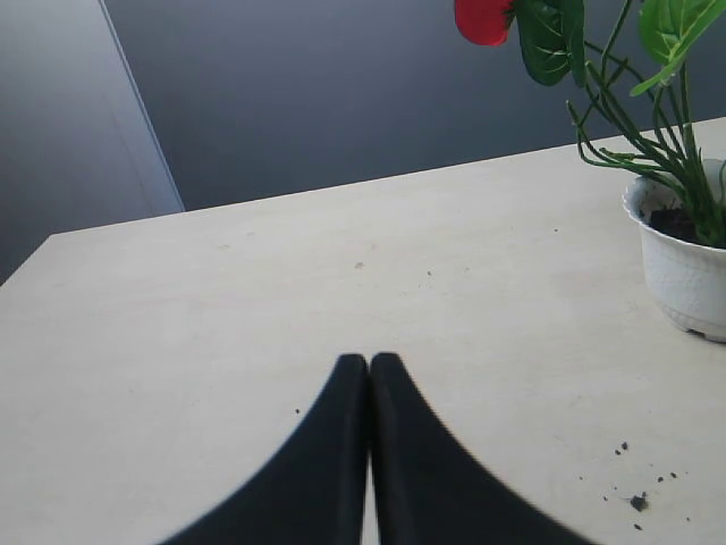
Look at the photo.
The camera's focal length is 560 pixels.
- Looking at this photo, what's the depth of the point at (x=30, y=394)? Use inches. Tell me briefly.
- Maybe 18.3 inches.
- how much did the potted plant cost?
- Can't tell from the photo
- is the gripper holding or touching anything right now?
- No, it looks empty
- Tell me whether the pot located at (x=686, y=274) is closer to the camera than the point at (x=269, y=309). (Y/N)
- Y
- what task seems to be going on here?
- Unclear, maybe approaching a potted plant
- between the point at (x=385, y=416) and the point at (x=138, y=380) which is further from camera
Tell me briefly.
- I think the point at (x=138, y=380).
